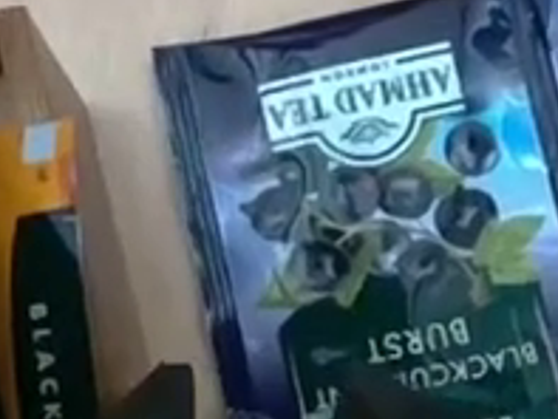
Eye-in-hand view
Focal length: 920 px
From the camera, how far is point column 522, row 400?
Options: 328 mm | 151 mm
151 mm
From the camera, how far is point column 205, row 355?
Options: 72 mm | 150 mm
150 mm
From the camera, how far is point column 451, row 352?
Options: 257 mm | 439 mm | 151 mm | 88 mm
151 mm
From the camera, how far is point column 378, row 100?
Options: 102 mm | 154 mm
154 mm
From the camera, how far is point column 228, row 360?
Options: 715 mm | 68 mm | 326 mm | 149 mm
149 mm
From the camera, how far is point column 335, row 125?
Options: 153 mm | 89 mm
153 mm
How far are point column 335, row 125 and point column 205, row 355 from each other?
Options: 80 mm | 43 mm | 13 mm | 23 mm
43 mm
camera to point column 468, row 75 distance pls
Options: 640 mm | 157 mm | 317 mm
157 mm
